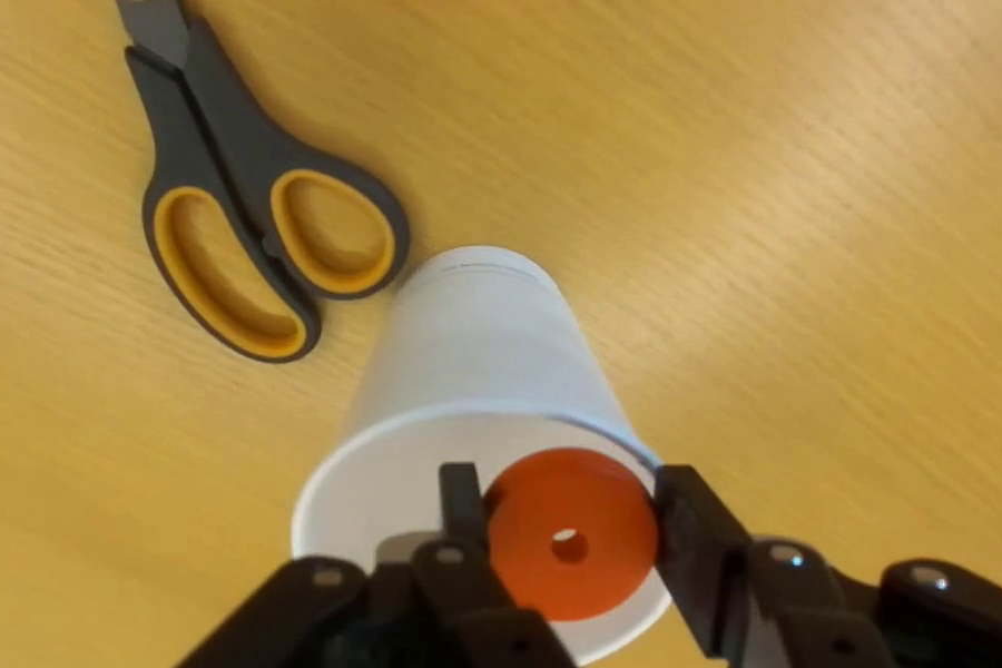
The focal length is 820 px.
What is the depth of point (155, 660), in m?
0.363
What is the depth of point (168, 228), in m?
0.245
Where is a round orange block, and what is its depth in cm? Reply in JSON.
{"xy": [597, 531], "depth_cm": 15.9}
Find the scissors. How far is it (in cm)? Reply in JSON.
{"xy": [252, 151], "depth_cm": 23.1}
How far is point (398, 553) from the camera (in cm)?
13.8
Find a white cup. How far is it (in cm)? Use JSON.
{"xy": [485, 346], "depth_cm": 18.0}
